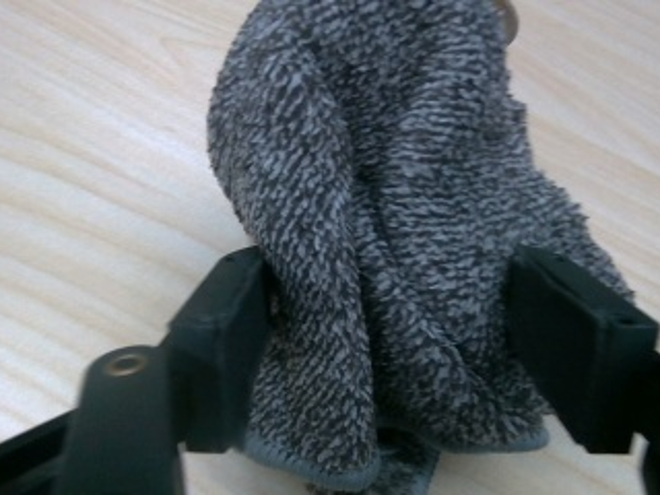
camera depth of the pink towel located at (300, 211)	pink towel not found
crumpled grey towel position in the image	(399, 207)
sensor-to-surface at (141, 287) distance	14 centimeters
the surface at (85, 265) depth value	14 centimeters
